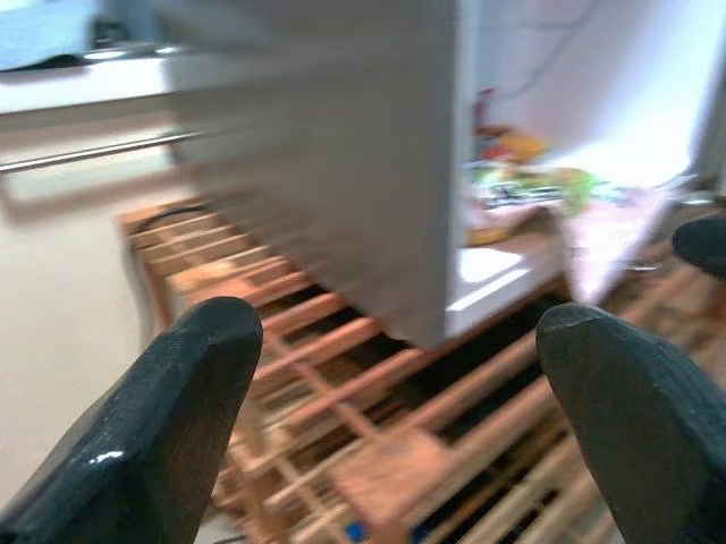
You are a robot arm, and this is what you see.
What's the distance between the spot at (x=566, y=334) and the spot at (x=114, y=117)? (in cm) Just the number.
54.8
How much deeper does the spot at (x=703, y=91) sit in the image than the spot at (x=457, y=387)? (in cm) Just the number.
17.1
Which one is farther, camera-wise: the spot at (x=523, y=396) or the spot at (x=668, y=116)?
spot at (x=668, y=116)
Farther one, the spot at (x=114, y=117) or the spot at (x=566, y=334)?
spot at (x=114, y=117)
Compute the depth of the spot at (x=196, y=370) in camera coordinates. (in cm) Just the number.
6.9
